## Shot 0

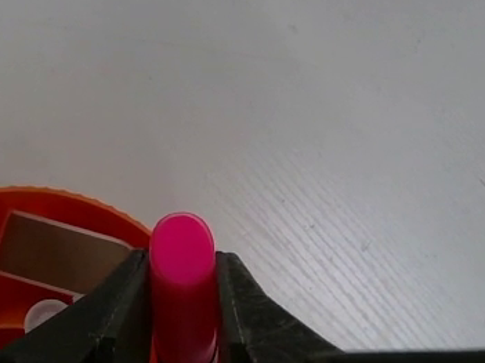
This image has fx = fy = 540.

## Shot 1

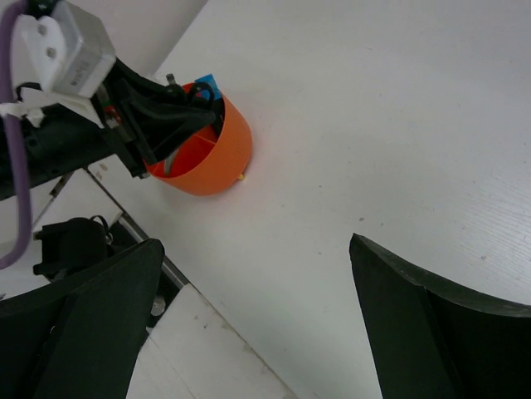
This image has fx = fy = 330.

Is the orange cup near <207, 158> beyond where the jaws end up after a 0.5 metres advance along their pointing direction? No.
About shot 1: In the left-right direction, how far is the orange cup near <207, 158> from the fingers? Best guess: 0.067 metres left.
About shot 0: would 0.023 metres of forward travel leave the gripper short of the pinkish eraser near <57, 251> Yes.
